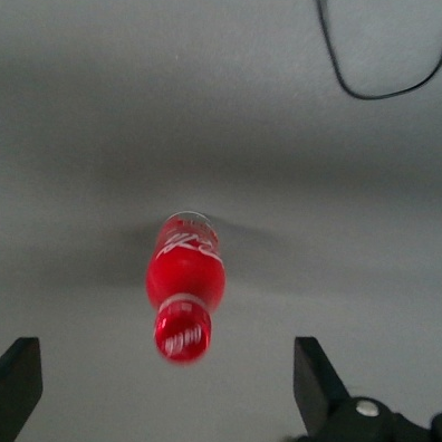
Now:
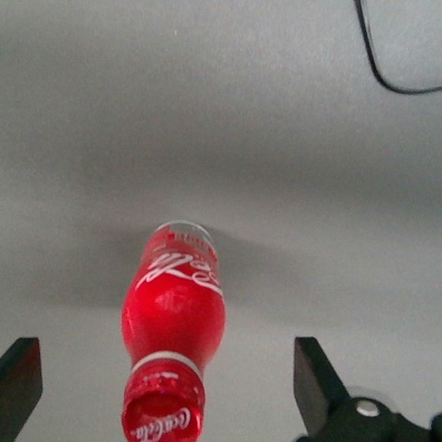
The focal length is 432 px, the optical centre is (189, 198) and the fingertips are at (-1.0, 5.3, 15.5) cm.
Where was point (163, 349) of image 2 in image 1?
[180, 292]
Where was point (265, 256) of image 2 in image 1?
[260, 239]
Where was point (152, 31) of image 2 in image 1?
[157, 57]
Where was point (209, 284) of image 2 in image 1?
[211, 253]
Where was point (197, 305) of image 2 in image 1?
[203, 267]
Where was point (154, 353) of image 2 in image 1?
[173, 295]
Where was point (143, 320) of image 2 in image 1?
[163, 277]
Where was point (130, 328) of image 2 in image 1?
[153, 286]
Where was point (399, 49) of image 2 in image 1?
[359, 63]
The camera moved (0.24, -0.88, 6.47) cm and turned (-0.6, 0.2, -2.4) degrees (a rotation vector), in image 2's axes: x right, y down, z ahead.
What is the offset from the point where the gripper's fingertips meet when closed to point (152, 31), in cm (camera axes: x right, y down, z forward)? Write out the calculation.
In image 1: (157, 57)
Lens distortion: small
Without the rotation = (157, 57) rotated by (0.6, -0.2, 2.4) degrees = (161, 51)
Disparity in y = 51 − 31 = 20 px
Pixels from centre = 51 − 198 = -147 px
Depth = (focal length × move down − pixels from centre × move ahead) / disparity = (432 × (-0.88) − (-147) × 6.47) / 20 = (-380.16 − (-951.09)) / 20 = 570.93 / 20 = 28.5 cm
Right of the camera = (x − centre x) × depth / focal length = (152 − 189) × 28.5 / 432 = -2.4 cm
Down from the camera = (y − centre y) × depth / focal length = (31 − 198) × 28.5 / 432 = -11.0 cm
Offset = (right, down, depth) − fingertips = (-2.4, -11.0, 28.5) − (-1.0, 5.3, 15.5) = (-1.4, -16.3, 13.0) cm
Between the fingers? no
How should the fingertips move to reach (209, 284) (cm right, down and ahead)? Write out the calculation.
In image 1: (211, 253)
Lens distortion: small
Without the rotation = (211, 253) rotated by (0.6, -0.2, 2.4) degrees = (207, 249)
Disparity in y = 249 − 284 = -35 px
Pixels from centre = 249 − 198 = 51 px
Depth = (focal length × move down − pixels from centre × move ahead) / disparity = (432 × (-0.88) − 51 × 6.47) / (-35) = (-380.16 − 329.97) / (-35) = -710.13 / (-35) = 20.3 cm
Right of the camera = (x − centre x) × depth / focal length = (209 − 189) × 20.3 / 432 = 0.9 cm
Down from the camera = (y − centre y) × depth / focal length = (284 − 198) × 20.3 / 432 = 4.0 cm
Offset = (right, down, depth) − fingertips = (0.9, 4.0, 20.3) − (-1.0, 5.3, 15.5) = (1.9, -1.3, 4.8) cm
Between the fingers? no
